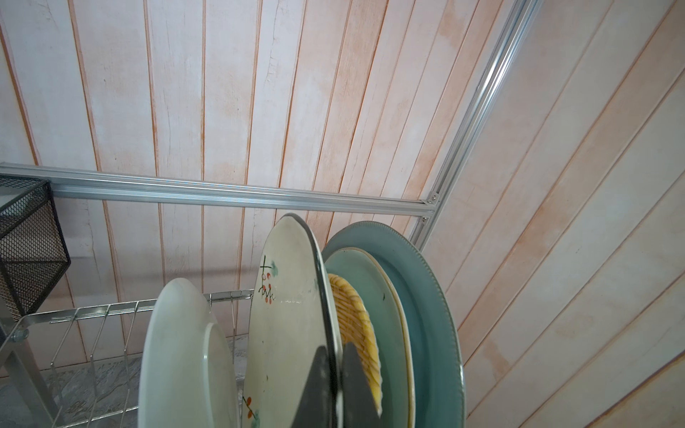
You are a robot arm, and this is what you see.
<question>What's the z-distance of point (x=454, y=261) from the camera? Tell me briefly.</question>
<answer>The camera is 25.0 inches from point (x=454, y=261).</answer>
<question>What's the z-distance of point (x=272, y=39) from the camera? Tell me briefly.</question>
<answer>The camera is 15.2 inches from point (x=272, y=39).</answer>
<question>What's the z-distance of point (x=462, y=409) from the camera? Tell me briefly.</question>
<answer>The camera is 5.6 inches from point (x=462, y=409).</answer>
